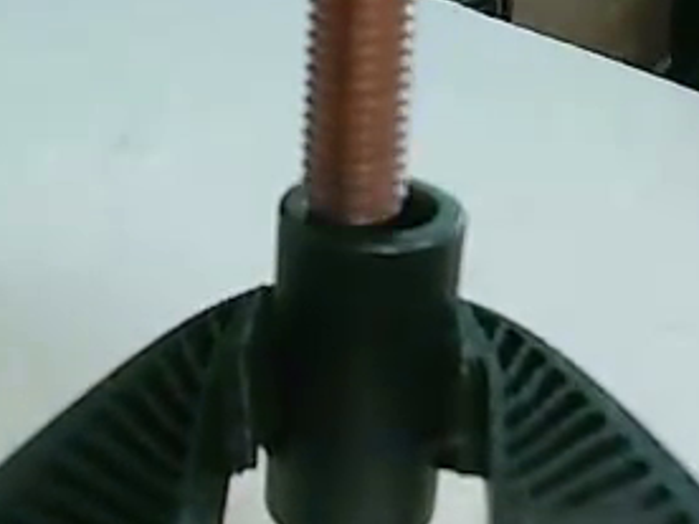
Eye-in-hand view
the sleeve @ (363, 436) depth (from camera): 12.5 cm
lens-to-pixel (21, 94) distance: 47.4 cm
pixel (117, 262) ↔ the sleeve @ (363, 436) distance: 26.2 cm
farther object (pixel (479, 221) | pixel (219, 365)): pixel (479, 221)
nearer the camera, pixel (117, 262) or pixel (391, 137): pixel (391, 137)
range to pixel (107, 140): 44.5 cm
estimated 3D distance, pixel (391, 137) to pixel (21, 94): 38.9 cm
